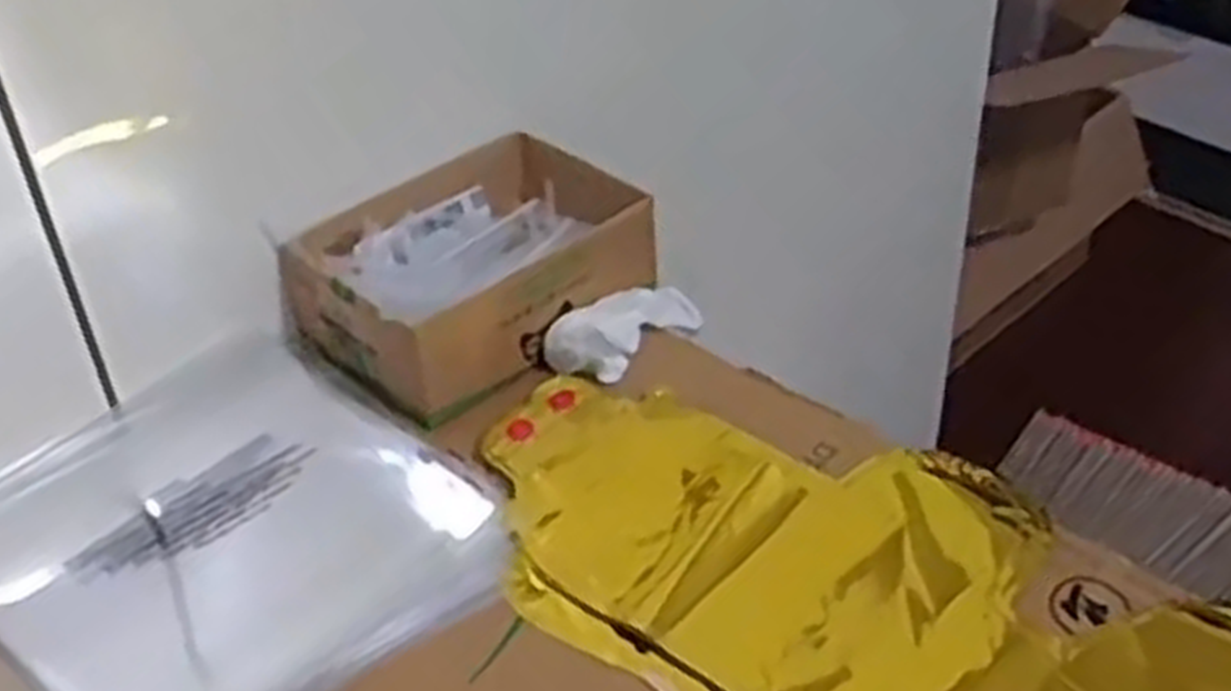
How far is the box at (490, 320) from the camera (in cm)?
77.4
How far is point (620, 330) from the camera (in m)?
0.756
